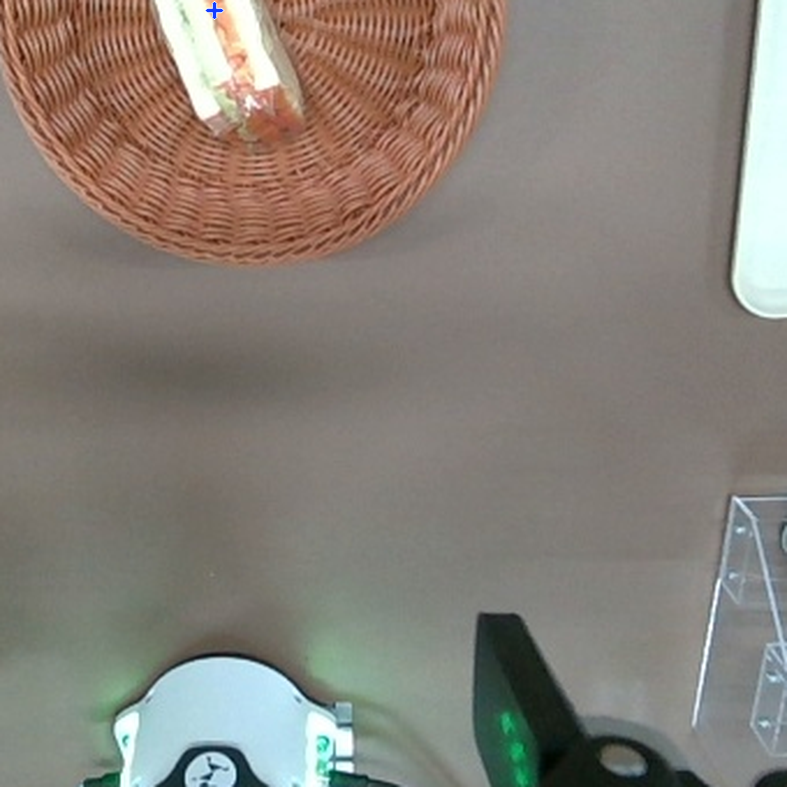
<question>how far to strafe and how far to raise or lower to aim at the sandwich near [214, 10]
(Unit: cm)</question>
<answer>left 2.3 centimetres / up 17.1 centimetres</answer>
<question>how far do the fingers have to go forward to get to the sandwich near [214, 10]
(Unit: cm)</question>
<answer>34.1 centimetres</answer>
